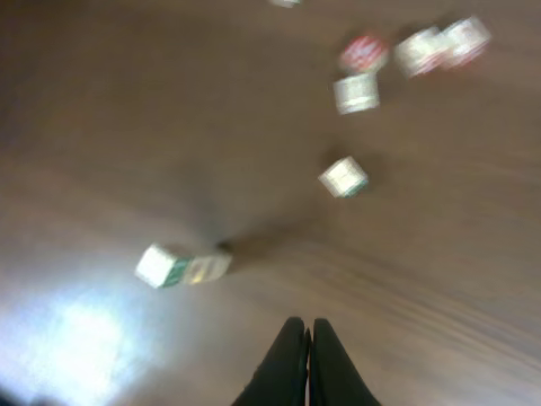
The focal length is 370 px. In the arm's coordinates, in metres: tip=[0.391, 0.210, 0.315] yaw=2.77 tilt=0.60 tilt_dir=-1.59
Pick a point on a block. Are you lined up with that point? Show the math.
Block: pixel (345, 179)
Where the gripper would land if lowered vertically: (373, 269)
Error right in the picture ≈ -0.027 m
Error up in the picture ≈ 0.096 m
Picture right, in the arm's axes = (cos(yaw), sin(yaw)) = (cos(2.77), sin(2.77)) = (-0.932, 0.363)
Picture up, in the arm's axes = (-sin(yaw), cos(yaw)) = (-0.363, -0.932)
Move = error right · picture right + error up · picture up = -0.027 · (-0.932, 0.363) + 0.096 · (-0.363, -0.932) = (-0.010, -0.099) m
Target = tip + move = (0.391, 0.210) + (-0.010, -0.099) = (0.381, 0.111) m
Length of the move = √((-0.010)² + (-0.099)²) = 0.100 m
Lined up (within 0.02 m)? 0.100 ≥ 0.02, so no
